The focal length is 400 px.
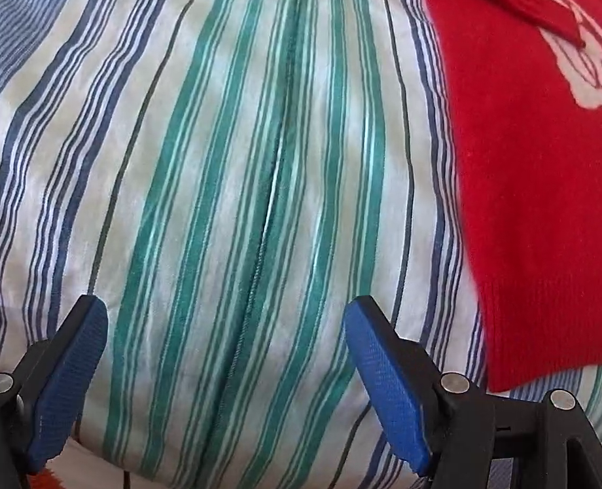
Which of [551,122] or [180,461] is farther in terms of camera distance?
[551,122]

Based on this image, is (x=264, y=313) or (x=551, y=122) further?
(x=551, y=122)

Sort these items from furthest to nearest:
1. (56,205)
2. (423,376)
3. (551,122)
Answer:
(551,122)
(56,205)
(423,376)

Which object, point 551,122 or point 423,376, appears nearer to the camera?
point 423,376

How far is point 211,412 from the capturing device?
0.472 ft

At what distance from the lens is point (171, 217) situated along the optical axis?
0.147 metres

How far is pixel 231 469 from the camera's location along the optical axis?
155 millimetres

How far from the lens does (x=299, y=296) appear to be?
0.501 feet

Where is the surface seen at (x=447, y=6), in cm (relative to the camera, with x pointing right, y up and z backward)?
(10.8, 15.5, -22.8)

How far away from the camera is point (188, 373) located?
5.55 inches

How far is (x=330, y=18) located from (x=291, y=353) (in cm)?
17.5

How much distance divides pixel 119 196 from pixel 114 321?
0.048 m

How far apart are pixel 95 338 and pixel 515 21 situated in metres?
0.331

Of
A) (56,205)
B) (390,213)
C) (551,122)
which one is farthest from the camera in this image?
(551,122)

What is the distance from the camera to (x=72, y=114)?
0.147m

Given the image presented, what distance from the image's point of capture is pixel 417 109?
0.630ft

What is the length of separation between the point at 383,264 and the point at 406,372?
0.259 ft

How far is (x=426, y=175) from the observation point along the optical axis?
0.591 ft

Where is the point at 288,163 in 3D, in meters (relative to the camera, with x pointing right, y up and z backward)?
(-0.005, 0.034, -0.165)

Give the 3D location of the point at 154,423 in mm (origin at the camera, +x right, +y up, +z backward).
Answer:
(-55, -75, -145)

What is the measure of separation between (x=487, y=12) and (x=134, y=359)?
307 mm

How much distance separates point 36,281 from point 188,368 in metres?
0.068

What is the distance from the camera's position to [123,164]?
0.147 metres
